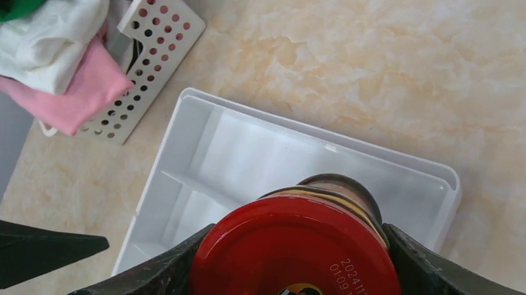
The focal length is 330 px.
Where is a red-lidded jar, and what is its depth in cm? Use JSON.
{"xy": [295, 290], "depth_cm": 9.6}
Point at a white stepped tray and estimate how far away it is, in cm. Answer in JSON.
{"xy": [237, 153], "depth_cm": 33.0}
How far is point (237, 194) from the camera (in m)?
0.322
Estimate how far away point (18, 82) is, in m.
0.325
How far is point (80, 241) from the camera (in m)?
0.241
